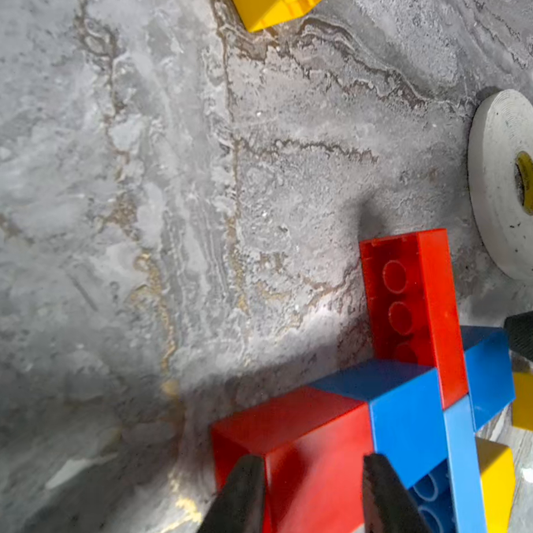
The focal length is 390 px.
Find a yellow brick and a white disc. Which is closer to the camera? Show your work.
Yellow brick: at (496, 461), depth ≈ 16.9 cm
White disc: at (512, 170), depth ≈ 25.4 cm
Comparison: 16.9 < 25.4
Closer: yellow brick
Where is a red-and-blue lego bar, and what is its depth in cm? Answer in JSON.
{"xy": [404, 406], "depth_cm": 13.1}
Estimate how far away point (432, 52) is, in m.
0.221
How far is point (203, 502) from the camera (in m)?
0.117
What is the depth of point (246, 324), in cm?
13.1
